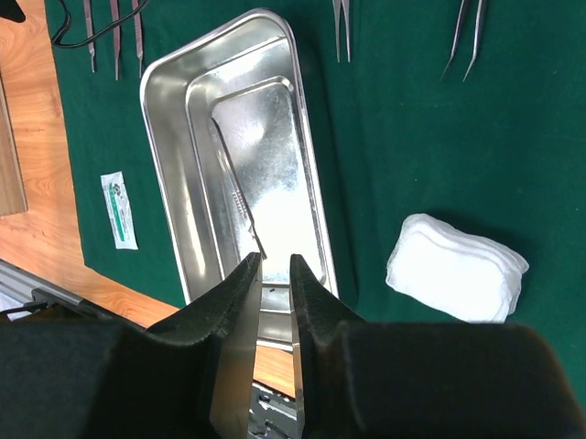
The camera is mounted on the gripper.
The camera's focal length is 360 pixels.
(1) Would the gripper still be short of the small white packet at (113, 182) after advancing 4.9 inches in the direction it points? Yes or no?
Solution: yes
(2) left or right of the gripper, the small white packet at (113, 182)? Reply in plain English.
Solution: In this image, the small white packet at (113, 182) sits on the gripper's left.
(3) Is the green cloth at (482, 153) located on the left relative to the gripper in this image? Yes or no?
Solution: no
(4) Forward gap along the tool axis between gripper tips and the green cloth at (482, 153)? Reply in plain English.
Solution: The forward offset of the green cloth at (482, 153) from the gripper's fingertips along the gripper's pointing direction is 0.083 metres.
